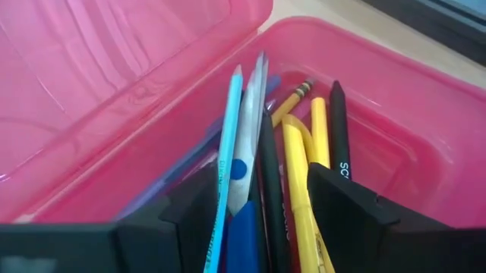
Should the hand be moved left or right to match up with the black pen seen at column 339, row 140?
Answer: Right.
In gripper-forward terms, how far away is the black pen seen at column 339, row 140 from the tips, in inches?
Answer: 1.0 inches.
